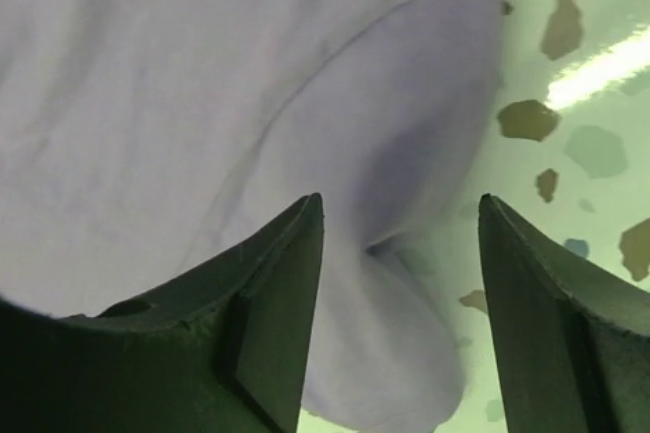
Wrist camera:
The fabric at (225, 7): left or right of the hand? left
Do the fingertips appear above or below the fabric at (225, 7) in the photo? below
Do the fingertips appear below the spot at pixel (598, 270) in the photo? no
